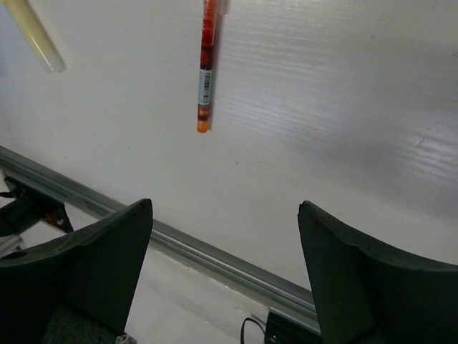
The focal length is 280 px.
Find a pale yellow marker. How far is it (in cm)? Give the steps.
Location: (23, 13)
Endpoints: (26, 38), (43, 27)
Size in the image = √((43 − 26)² + (38 − 27)²) = 20 px
True size ≈ 2.2 cm
Depth = focal length × true size ÷ size in the image = 280 × 2.2 ÷ 20 = 30.8 cm
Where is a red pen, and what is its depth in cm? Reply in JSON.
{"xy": [205, 99], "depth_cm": 23.1}
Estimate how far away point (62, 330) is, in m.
0.075
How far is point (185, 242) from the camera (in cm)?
38.1
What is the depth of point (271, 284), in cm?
33.7
